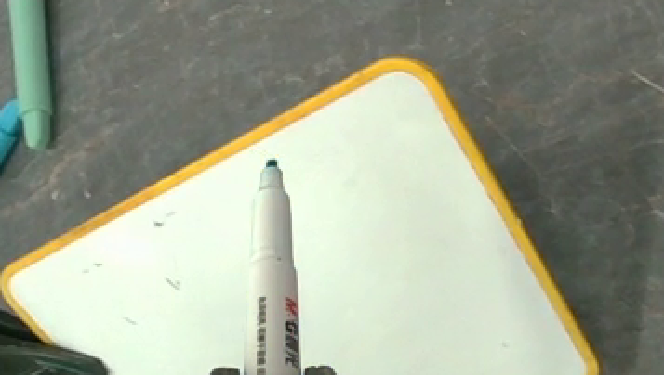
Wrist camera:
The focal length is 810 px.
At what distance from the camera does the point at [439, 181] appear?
Approximately 15.0 inches.
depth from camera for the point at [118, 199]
Approximately 27.6 inches.
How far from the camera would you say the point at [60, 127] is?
Approximately 30.5 inches.
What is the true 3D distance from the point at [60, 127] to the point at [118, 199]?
Approximately 4.9 inches.
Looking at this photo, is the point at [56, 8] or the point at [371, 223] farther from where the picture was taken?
The point at [56, 8].
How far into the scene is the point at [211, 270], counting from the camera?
Approximately 17.3 inches.
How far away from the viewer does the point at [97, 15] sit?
Approximately 31.1 inches.
